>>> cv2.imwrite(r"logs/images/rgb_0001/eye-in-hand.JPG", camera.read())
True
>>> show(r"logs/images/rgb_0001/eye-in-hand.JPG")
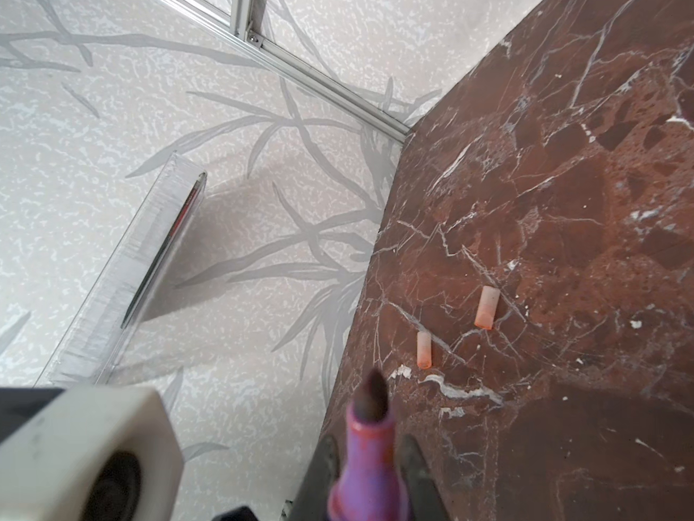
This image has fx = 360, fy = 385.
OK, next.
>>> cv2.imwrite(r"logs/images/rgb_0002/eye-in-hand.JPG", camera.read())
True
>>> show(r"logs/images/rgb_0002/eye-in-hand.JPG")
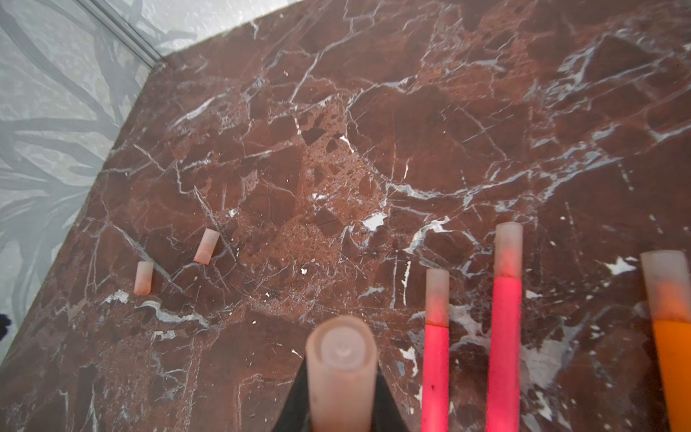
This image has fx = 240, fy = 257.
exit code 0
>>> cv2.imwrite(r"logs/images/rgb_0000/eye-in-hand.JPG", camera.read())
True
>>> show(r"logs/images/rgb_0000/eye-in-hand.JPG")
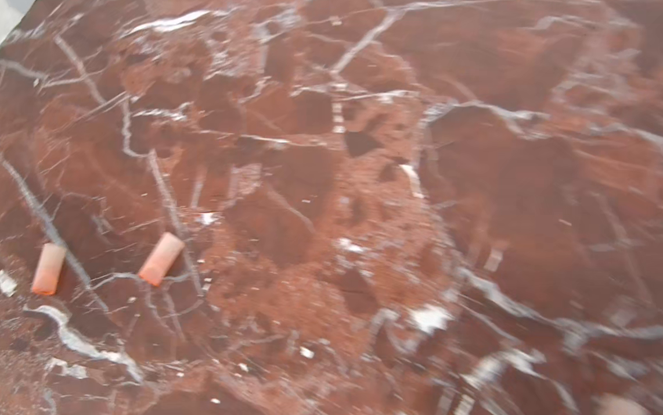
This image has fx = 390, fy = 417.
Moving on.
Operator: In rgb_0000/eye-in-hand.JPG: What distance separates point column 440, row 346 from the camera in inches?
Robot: approx. 9.2 inches
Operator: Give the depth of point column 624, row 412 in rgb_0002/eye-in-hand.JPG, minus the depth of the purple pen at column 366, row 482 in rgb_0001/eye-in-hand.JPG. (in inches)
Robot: 2.6 inches
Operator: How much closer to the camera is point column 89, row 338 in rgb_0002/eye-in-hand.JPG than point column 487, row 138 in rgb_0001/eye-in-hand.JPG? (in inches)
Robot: 5.9 inches
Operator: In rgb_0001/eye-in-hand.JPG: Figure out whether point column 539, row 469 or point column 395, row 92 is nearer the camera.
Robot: point column 539, row 469
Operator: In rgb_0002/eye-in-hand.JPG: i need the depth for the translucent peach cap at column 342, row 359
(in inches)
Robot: approx. 2.2 inches
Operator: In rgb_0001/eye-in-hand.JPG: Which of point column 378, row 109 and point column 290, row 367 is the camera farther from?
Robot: point column 378, row 109
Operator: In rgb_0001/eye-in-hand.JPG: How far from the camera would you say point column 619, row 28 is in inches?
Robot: approx. 12.2 inches
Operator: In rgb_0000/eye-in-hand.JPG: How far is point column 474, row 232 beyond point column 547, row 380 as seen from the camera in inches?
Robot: approx. 1.7 inches
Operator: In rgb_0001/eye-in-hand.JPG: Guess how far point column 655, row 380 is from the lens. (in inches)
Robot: approx. 7.7 inches
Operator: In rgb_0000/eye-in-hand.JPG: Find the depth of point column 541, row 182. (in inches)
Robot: approx. 10.6 inches
